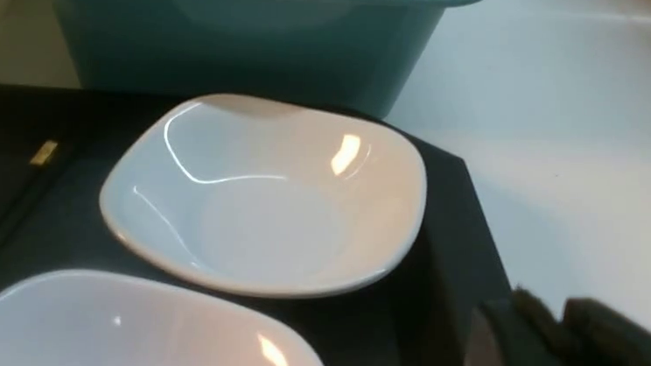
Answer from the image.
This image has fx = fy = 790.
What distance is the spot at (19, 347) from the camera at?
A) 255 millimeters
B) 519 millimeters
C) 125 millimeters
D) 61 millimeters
A
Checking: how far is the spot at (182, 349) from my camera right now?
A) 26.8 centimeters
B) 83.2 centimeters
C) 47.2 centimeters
A
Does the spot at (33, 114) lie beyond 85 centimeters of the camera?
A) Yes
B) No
B
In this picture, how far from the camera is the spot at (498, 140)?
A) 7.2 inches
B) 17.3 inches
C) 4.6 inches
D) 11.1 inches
B
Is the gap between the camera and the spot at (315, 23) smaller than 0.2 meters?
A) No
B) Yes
A
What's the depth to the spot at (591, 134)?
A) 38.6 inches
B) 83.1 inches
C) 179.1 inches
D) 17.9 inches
D
